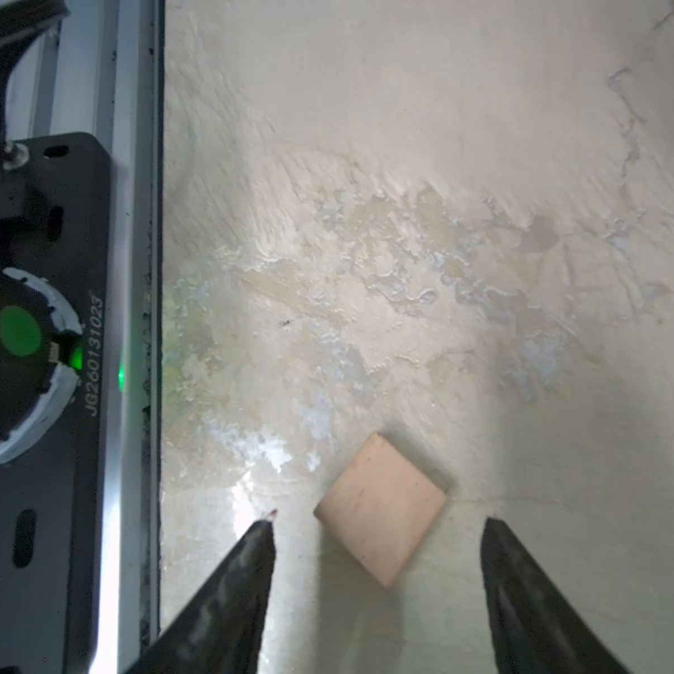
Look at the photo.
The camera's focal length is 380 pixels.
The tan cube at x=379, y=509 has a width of 0.029 meters.
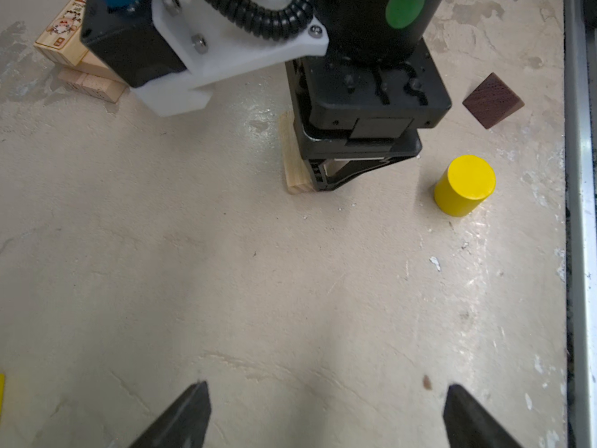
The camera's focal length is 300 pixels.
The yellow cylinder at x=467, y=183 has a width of 0.028 meters.
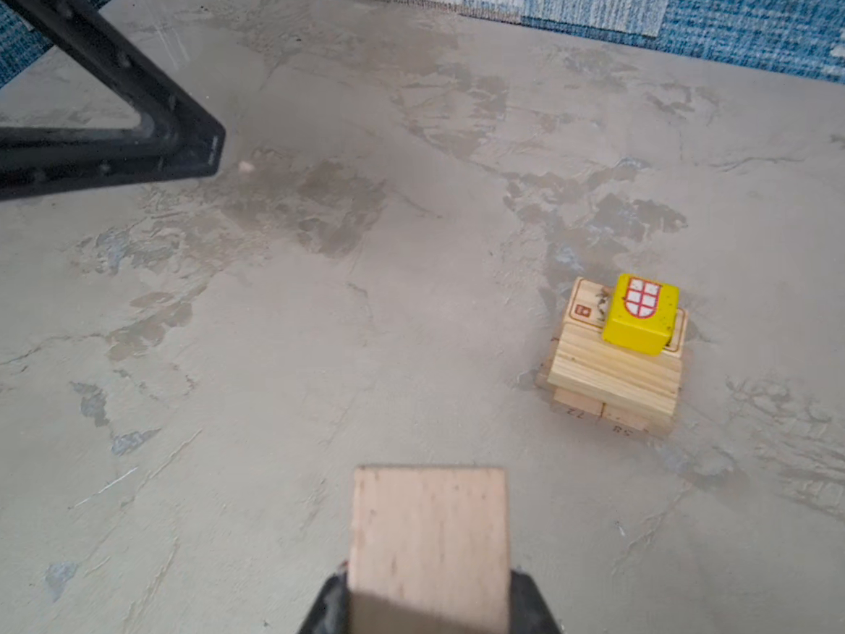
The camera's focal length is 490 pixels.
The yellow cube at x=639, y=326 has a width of 0.031 meters.
